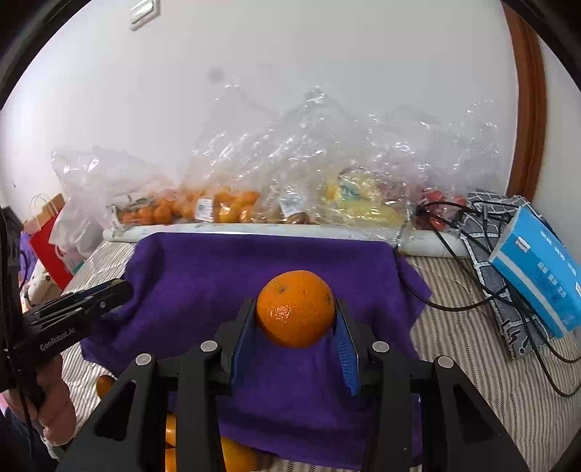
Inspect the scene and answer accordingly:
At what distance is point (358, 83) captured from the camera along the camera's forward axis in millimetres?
287

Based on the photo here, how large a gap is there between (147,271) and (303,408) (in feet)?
0.85

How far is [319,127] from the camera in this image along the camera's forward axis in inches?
11.75

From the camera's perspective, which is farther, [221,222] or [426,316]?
[221,222]

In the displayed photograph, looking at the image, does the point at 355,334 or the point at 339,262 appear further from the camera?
the point at 339,262

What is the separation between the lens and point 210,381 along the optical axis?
0.208ft

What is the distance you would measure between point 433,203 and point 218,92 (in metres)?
0.40

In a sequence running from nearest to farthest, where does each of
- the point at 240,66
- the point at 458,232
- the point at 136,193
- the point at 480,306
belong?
the point at 480,306 → the point at 458,232 → the point at 240,66 → the point at 136,193

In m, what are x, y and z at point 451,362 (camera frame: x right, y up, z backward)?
(0.061, -0.044, -0.062)

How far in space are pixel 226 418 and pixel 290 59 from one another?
0.47 meters

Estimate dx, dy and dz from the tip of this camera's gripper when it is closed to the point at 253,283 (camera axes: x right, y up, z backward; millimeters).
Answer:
(-49, -5, -122)

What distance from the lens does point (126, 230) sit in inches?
13.84

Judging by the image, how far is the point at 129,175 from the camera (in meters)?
0.32

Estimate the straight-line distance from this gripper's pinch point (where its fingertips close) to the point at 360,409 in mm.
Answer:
97

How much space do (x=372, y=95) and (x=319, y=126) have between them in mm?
121

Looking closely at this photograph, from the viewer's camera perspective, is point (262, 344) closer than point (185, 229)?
Yes

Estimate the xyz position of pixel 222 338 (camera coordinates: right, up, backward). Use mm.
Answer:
(-30, -38, -84)

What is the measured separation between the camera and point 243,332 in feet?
0.30

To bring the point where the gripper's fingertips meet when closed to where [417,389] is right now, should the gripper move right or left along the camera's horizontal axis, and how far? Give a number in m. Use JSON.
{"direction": "right", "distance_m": 0.045}

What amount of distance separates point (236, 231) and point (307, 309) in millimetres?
207

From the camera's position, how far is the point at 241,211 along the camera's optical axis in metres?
0.35

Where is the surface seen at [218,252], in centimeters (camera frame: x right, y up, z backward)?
(-10.0, -0.7, -28.1)

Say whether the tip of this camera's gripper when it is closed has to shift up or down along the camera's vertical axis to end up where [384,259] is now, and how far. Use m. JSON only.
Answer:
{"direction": "up", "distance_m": 0.024}

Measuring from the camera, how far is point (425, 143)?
0.798ft

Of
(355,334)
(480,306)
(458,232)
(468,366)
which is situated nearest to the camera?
(355,334)

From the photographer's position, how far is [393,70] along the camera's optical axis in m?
0.26

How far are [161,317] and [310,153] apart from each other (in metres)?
0.30
